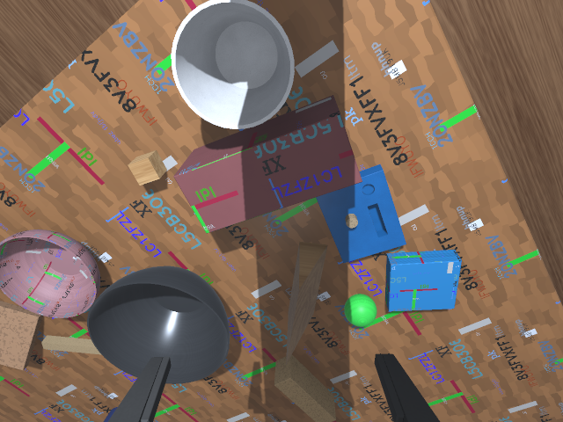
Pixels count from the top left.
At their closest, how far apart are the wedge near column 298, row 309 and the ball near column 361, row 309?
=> about 3.7 cm
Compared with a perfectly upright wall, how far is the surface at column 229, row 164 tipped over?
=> about 90°
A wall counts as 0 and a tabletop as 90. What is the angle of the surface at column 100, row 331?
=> about 12°
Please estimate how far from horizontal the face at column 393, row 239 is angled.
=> about 0°
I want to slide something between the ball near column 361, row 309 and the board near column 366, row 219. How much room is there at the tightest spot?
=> about 5.3 cm
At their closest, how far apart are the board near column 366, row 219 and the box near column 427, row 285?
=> about 1.5 cm
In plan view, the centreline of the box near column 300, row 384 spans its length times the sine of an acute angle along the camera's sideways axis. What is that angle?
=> about 42°
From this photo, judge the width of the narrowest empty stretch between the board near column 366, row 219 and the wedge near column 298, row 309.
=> about 1.1 cm
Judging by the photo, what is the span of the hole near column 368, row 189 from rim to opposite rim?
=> about 1.3 cm
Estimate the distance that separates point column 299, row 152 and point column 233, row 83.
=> about 10.4 cm
